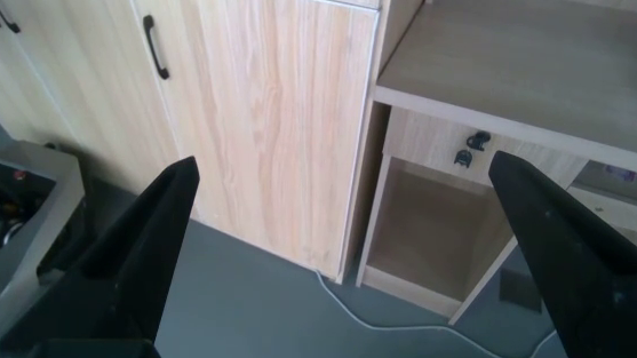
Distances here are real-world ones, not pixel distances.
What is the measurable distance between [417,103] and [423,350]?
2.323ft

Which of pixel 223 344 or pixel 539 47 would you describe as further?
pixel 223 344

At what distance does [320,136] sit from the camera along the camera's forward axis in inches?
27.30

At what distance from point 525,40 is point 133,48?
2.412 ft

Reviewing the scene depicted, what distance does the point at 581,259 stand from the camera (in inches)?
3.46

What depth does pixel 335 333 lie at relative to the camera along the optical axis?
100.3 centimetres

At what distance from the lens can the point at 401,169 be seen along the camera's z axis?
1191 mm

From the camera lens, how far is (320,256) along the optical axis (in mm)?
981

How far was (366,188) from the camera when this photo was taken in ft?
2.708

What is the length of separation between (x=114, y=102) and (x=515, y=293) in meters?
1.179

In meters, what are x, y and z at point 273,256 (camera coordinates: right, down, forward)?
(-0.136, 0.235, 1.132)

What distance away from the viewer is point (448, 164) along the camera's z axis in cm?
63.7

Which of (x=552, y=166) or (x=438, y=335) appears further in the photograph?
(x=438, y=335)

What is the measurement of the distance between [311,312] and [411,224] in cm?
37.2

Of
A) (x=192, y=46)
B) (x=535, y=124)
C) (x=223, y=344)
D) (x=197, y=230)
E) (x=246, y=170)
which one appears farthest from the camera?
(x=197, y=230)

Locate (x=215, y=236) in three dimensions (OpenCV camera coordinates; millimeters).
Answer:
(-323, 180, 1169)

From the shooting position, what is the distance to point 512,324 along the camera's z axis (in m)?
1.035

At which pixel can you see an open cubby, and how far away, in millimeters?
(434, 245), 1049 millimeters
